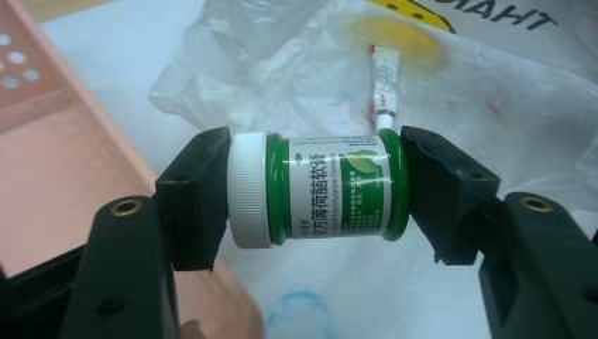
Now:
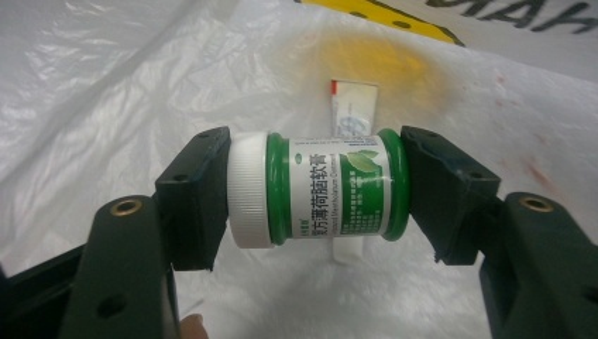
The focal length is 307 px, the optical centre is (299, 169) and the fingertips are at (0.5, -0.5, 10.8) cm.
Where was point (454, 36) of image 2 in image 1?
[449, 23]
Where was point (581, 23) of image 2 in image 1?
[515, 17]
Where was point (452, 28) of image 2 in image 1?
[447, 17]
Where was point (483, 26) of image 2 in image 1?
[465, 16]
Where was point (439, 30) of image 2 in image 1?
[440, 19]
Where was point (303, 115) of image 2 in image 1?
[353, 62]
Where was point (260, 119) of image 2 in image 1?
[327, 63]
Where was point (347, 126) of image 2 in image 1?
[383, 70]
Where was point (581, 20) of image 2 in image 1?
[515, 15]
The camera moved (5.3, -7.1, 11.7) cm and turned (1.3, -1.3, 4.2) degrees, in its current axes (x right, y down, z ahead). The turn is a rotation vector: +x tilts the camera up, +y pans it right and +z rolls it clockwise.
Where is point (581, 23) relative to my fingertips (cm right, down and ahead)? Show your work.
Match in image 1: (515, 17)
Lens distortion: small
Corrected for the turn = (515, 17) rotated by (-1.3, 1.3, -4.2) degrees = (511, 8)
Disparity in x = 511 − 581 = -70 px
Pixels from centre = 511 − 299 = 212 px
Depth = (focal length × move right − pixels from centre × move ahead) ÷ disparity = (307 × 5.3 − 212 × 11.7) ÷ (-70) = (1627.1 − 2480.4) ÷ (-70) = -853.3 ÷ (-70) = 12.2 cm
Right of the camera = (x − centre x) × depth ÷ focal length = (581 − 299) × 12.2 ÷ 307 = 11.2 cm
Down from the camera = (y − centre y) × depth ÷ focal length = (23 − 169) × 12.2 ÷ 307 = -5.8 cm
Offset = (right, down, depth) − fingertips = (11.2, -5.8, 12.2) − (0.5, -0.5, 10.8) = (10.7, -5.3, 1.4) cm
Between the fingers? no
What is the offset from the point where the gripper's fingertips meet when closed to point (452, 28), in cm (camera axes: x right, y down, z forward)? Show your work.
Match in image 1: (447, 17)
Lens distortion: small, but there's too little parallax to triangulate reliably
Depth ≈ 16.2 cm
Right of the camera = (x − centre x) × depth ÷ focal length = (452 − 299) × 16.2 ÷ 307 = 8.1 cm
Down from the camera = (y − centre y) × depth ÷ focal length = (28 − 169) × 16.2 ÷ 307 = -7.4 cm
Offset = (right, down, depth) − fingertips = (8.1, -7.4, 16.2) − (0.5, -0.5, 10.8) = (7.6, -6.9, 5.4) cm
Between the fingers? no
